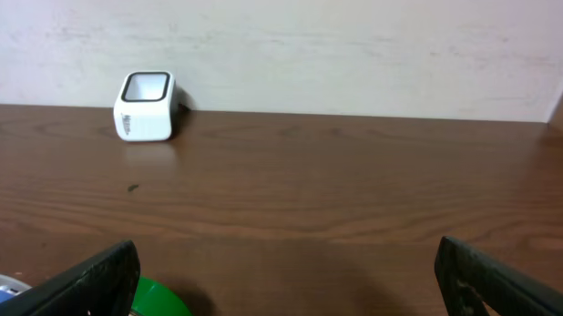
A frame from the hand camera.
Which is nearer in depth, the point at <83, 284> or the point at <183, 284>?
Going with the point at <83, 284>.
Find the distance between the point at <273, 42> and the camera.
It's roughly 53.9 cm from the lens.
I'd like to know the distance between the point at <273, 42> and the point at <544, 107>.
Close to 56.1 cm.
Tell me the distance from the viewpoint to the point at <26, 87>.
The point at <26, 87> sits about 59.3 cm away.
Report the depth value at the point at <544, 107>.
Roughly 59.4 cm from the viewpoint.
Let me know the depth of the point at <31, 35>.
The depth is 54.1 cm.
